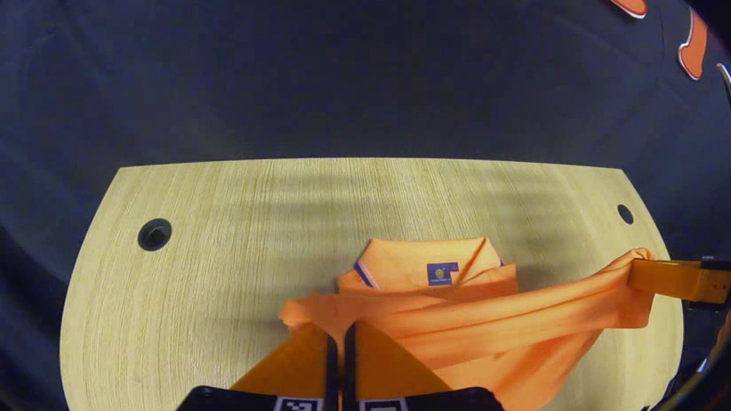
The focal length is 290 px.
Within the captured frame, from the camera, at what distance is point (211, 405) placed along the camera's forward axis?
0.188 feet

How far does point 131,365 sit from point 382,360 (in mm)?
308

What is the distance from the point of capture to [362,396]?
8.0 cm

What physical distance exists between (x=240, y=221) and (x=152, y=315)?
0.585ft

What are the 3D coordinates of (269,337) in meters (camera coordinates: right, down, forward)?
(-0.094, 0.153, 0.249)

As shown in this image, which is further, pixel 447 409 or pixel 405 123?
pixel 405 123

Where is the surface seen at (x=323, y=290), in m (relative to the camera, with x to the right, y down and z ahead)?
(-0.044, 0.104, 0.291)

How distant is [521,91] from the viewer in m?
0.321

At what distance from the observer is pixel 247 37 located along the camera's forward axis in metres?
0.226

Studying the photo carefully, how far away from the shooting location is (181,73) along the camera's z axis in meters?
0.240

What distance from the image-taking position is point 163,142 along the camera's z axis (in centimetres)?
32.7

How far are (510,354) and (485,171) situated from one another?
32.3cm

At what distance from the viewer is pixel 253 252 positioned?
12.24 inches

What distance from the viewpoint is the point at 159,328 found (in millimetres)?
228

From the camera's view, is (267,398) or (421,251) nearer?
(267,398)

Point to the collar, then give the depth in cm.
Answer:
(429, 254), 32.4 cm

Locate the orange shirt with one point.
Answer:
(456,321)

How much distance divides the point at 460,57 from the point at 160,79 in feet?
1.174

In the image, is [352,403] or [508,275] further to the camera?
[508,275]

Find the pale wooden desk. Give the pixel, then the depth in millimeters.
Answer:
[199, 294], 265 millimeters
